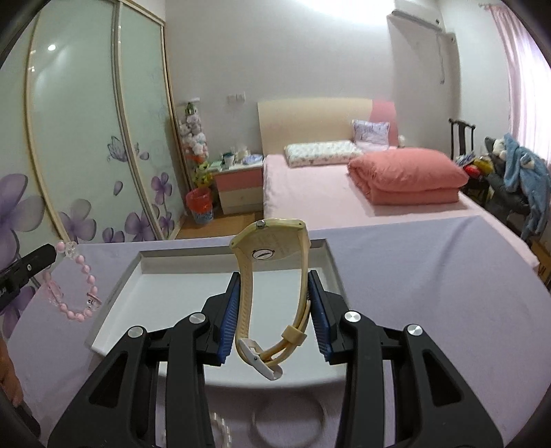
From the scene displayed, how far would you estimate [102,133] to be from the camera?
908 millimetres

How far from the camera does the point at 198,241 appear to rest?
0.409 metres

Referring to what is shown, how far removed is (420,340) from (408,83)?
2.742m

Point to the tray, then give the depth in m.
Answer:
[331, 262], 0.272 m

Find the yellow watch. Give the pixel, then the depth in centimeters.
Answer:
[272,276], 30.4 centimeters

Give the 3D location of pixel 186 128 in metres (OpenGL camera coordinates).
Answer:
(-0.846, 0.916, -1.759)

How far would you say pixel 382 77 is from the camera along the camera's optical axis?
1.670 metres

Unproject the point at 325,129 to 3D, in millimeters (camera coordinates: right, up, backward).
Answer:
(506, 945, -1929)

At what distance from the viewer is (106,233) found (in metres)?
0.976

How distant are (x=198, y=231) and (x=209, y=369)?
1830mm

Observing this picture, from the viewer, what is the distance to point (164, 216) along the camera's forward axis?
1688 mm

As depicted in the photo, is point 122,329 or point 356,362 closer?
point 356,362

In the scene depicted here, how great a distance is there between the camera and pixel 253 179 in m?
1.904

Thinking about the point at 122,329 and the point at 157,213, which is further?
the point at 157,213

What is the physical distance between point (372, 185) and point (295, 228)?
111.4 cm

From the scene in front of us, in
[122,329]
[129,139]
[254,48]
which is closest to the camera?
[122,329]

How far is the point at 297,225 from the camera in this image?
0.122 m

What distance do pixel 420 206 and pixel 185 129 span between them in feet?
6.625

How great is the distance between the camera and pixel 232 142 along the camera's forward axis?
80.39 inches
